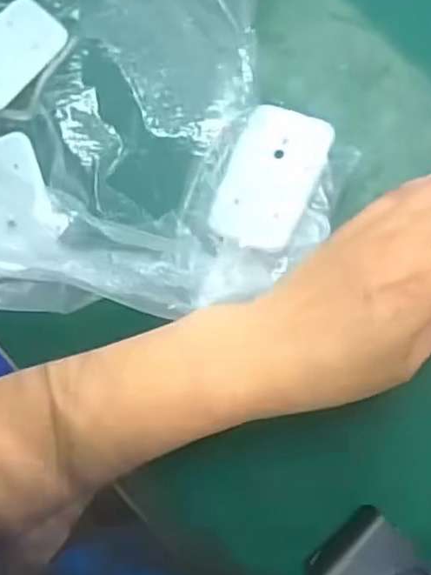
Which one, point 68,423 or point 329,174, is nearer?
point 68,423

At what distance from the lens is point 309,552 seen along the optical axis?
29.3 cm

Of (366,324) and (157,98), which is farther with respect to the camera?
(157,98)

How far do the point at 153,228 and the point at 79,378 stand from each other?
7.6 centimetres

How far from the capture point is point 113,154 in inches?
11.75

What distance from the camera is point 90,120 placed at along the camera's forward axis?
0.303m

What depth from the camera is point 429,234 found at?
0.801 ft

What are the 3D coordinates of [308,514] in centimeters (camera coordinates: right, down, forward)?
(4.5, 11.0, 29.8)

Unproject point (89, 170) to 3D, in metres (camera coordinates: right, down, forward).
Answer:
(-0.059, -0.054, 0.298)

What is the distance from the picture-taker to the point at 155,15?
12.38 inches

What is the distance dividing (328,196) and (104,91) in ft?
0.383

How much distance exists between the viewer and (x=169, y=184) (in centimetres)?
29.7

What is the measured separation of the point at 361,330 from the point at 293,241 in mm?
80

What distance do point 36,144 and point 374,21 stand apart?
180mm

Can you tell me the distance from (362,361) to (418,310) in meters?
0.028

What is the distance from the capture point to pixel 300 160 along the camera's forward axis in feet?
1.026

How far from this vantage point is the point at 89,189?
29.5cm

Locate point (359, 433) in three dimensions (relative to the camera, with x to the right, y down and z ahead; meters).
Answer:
(0.070, 0.072, 0.304)

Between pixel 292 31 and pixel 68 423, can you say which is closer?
pixel 68 423

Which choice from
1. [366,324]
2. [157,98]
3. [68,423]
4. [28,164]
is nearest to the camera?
[366,324]

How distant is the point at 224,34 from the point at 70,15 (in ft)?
0.293

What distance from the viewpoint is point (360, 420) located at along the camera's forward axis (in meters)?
0.305

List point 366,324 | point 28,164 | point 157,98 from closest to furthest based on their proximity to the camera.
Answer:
point 366,324, point 157,98, point 28,164
